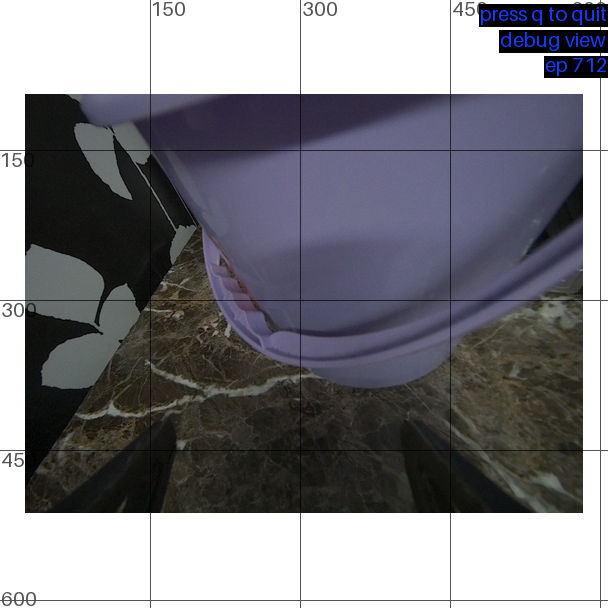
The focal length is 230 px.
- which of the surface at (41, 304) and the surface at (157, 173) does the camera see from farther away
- The surface at (157, 173).
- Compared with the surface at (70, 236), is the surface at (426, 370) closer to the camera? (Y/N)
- Y.
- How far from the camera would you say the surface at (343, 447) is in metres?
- ~0.15 meters.
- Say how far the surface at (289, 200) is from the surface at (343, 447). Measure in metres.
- ~0.15 meters.
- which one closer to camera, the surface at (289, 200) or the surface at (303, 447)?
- The surface at (289, 200).
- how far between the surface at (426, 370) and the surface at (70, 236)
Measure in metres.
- ~0.38 meters.
